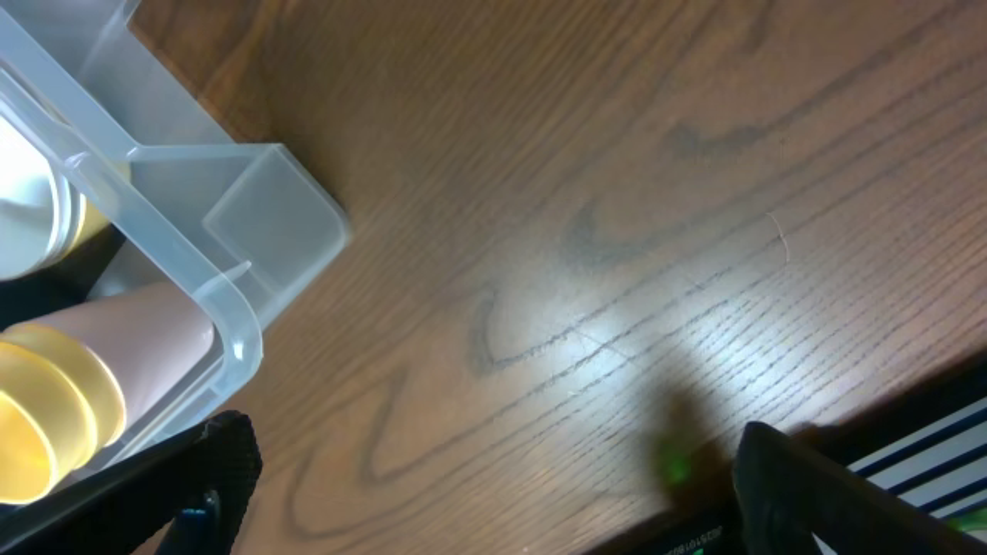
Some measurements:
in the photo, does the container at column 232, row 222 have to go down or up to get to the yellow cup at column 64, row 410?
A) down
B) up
A
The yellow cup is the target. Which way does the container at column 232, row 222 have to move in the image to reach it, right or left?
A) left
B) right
A
